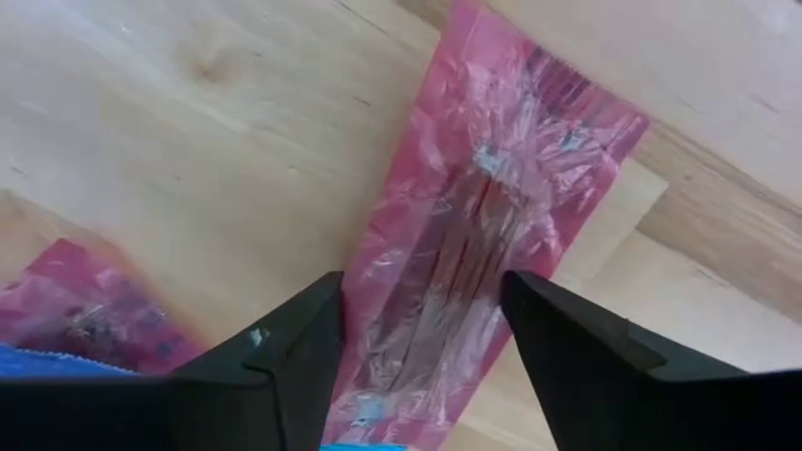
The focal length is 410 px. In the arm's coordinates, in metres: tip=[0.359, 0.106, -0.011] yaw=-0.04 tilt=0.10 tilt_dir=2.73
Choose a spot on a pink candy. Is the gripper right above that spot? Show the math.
Pink candy: at (483, 238)
Where the gripper would land: (437, 293)
Error right in the picture ≈ 0.011 m
Error up in the picture ≈ 0.017 m
Picture right, in the arm's axes = (cos(yaw), sin(yaw)) = (cos(-0.04), sin(-0.04)) = (0.999, -0.040)
Picture up, in the arm's axes = (-sin(yaw), cos(yaw)) = (0.040, 0.999)
Move = error right × picture right + error up × picture up = 0.011 × (0.999, -0.040) + 0.017 × (0.040, 0.999) = (0.012, 0.017) m
New position = tip + move = (0.359, 0.106) + (0.012, 0.017) = (0.371, 0.123) m
Length of the move = √(0.012² + 0.017²) = 0.021 m
Lined up (within 0.02 m)? 0.021 ≥ 0.02, so no
